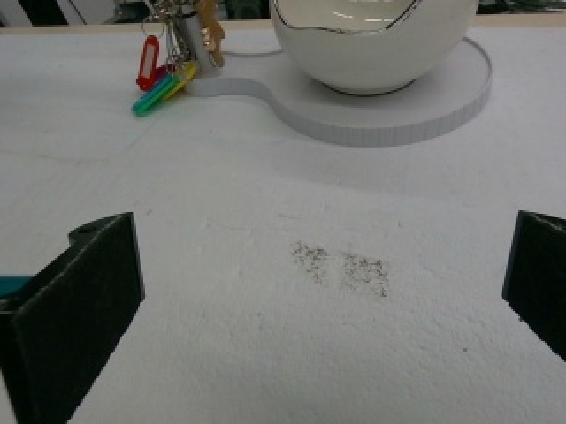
Give me the depth of the point at [303, 124]. No need to be exact.
27 centimetres
Quick check: how far is the point at [147, 154] from the point at [18, 324]? No need to be exact.
24 centimetres
Could you work out the distance between the point at [391, 274] and the point at [402, 117]? No need to be exact.
12 centimetres
Estimate the camera's range to the point at [402, 117]. No need to be exact.
25 centimetres
